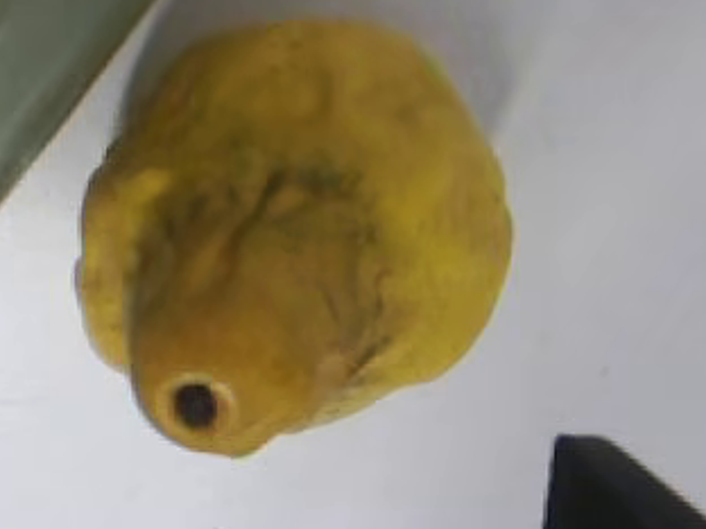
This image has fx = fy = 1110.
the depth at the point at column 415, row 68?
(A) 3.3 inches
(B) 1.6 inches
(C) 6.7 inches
(C) 6.7 inches
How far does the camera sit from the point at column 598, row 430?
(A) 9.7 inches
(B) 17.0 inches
(A) 9.7 inches
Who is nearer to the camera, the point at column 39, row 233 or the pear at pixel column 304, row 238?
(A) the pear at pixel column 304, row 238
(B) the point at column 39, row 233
(A) the pear at pixel column 304, row 238
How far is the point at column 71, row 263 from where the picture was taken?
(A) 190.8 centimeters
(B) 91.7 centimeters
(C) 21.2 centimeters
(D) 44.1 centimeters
(C) 21.2 centimeters
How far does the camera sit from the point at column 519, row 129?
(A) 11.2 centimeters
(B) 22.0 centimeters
(B) 22.0 centimeters
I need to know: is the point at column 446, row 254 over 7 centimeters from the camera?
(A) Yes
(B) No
(A) Yes
